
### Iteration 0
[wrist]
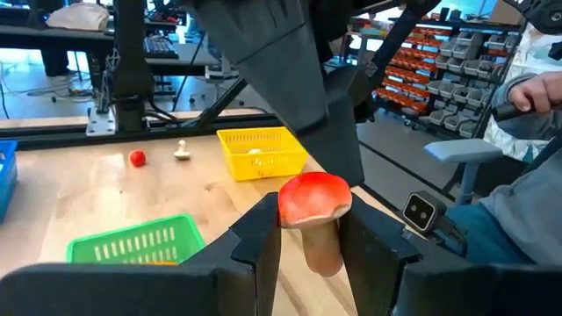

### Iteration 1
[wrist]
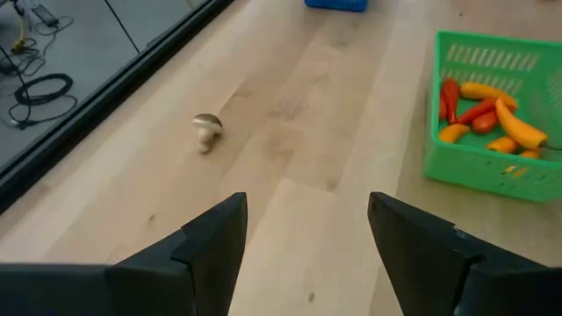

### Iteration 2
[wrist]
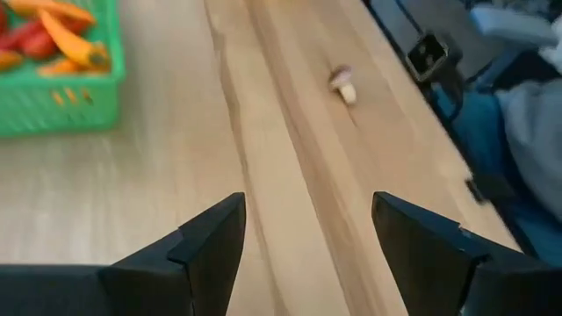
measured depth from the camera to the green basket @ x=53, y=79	5.4 inches
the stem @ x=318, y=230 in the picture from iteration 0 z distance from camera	3.7 inches
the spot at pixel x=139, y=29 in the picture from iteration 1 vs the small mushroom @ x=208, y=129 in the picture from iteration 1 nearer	the small mushroom @ x=208, y=129 in the picture from iteration 1
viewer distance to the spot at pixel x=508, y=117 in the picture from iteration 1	9.6 inches
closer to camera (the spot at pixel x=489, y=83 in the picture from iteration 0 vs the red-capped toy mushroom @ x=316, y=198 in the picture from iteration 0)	the red-capped toy mushroom @ x=316, y=198 in the picture from iteration 0
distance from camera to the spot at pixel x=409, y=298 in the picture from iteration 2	3.3 inches
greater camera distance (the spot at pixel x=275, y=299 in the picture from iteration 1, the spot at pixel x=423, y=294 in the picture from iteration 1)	the spot at pixel x=275, y=299 in the picture from iteration 1
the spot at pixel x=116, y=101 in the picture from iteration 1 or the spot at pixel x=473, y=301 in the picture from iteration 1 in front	the spot at pixel x=473, y=301 in the picture from iteration 1
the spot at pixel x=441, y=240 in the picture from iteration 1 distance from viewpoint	2.6 inches
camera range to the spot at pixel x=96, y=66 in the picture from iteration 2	7.7 inches
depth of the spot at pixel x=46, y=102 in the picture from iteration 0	115.0 inches
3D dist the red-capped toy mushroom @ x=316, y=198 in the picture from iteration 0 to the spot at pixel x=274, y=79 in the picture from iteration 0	1.8 inches
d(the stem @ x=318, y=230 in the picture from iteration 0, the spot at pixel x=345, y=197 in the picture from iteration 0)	0.6 inches
